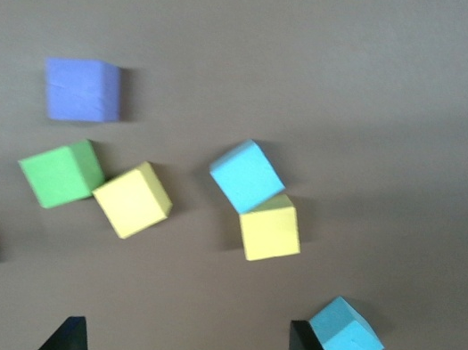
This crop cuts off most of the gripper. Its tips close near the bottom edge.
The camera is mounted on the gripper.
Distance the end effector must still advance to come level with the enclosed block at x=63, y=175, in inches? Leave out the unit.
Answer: 9.0
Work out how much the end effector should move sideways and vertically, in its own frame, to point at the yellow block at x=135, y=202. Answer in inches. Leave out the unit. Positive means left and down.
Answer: +3.0, -1.8
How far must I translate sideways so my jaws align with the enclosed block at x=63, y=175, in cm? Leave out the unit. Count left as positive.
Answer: +15.4
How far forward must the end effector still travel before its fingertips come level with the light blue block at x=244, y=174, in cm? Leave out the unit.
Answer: 22.4
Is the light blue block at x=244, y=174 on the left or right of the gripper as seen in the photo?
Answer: right
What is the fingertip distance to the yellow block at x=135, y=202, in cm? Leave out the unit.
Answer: 24.9
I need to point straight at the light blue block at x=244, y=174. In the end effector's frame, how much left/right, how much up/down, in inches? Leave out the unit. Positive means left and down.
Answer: -1.9, -3.1
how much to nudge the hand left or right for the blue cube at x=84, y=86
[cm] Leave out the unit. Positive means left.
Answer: +12.1
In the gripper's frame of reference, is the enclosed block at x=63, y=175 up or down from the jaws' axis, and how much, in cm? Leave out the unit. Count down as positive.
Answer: -7.7
